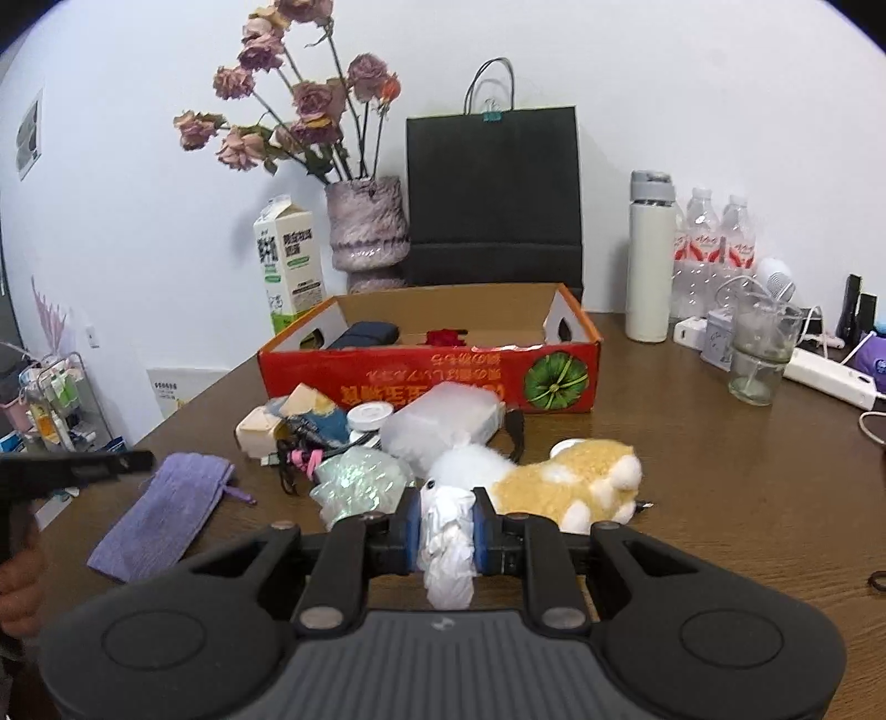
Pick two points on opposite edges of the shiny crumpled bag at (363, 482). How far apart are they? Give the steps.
Real span ≈ 6.6 cm
Endpoints: (310, 496), (412, 470)
Apparent span = √((412 − 310)² + (496 − 470)²) = 105 px
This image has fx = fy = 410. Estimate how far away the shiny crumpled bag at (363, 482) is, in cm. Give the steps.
Distance from the camera = focal length × real span / apparent span = 410 × 6.6 / 105 = 25.8 cm
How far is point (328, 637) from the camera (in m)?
0.052
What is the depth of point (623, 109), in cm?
48.2
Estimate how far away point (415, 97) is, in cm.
55.0
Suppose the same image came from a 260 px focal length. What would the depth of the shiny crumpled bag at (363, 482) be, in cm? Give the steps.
Distance from the camera = focal length × real span / apparent span = 260 × 6.6 / 105 = 16.3 cm
